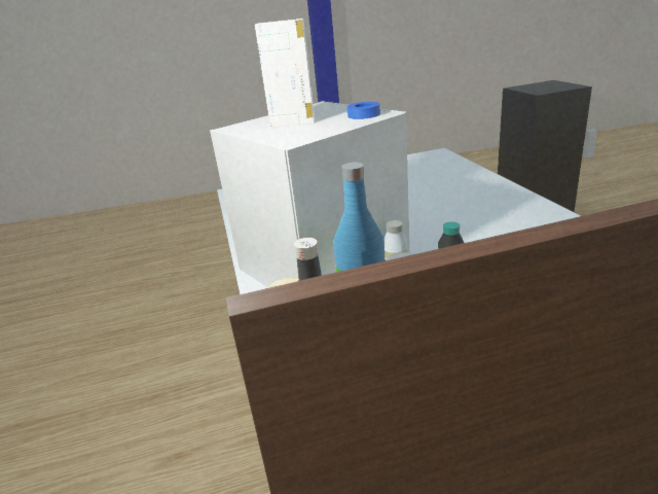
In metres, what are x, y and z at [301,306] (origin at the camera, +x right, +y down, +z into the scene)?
(-0.015, 0.033, 0.272)

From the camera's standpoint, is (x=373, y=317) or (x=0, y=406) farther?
(x=0, y=406)

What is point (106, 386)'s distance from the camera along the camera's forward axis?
193.7 centimetres

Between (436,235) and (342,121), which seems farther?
(436,235)

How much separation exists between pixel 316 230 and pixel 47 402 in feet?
5.346

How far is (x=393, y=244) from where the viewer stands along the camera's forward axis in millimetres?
905

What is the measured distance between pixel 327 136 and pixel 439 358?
551mm

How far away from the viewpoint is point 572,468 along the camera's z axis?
1.373 feet

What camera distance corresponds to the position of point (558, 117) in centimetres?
254.4

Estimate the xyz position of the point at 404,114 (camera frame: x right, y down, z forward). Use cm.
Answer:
(14.0, -24.5, 89.5)

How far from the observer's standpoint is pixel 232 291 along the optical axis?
2.489 metres

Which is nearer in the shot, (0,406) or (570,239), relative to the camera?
(570,239)

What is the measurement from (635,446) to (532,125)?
239.5 centimetres

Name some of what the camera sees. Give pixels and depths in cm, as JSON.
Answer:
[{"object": "box", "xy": [286, 72], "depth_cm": 85.3}]

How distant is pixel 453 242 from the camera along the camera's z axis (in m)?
0.885

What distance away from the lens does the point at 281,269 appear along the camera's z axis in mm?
908

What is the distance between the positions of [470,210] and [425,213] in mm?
113

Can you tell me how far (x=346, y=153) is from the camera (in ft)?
2.730
